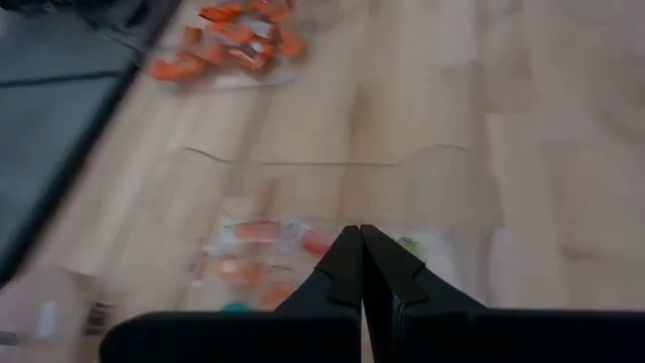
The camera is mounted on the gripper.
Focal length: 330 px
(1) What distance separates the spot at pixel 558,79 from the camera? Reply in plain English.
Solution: Close to 12.8 in.
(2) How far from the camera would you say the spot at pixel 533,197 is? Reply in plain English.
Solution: The camera is 10.9 in from the spot at pixel 533,197.
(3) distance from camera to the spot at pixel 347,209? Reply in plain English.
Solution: Maybe 12.5 in.
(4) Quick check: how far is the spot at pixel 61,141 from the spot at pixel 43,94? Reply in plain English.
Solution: 26.5 in
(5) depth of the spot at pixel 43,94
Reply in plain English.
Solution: Estimated at 92.4 in.
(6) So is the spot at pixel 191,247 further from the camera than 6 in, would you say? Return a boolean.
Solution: True
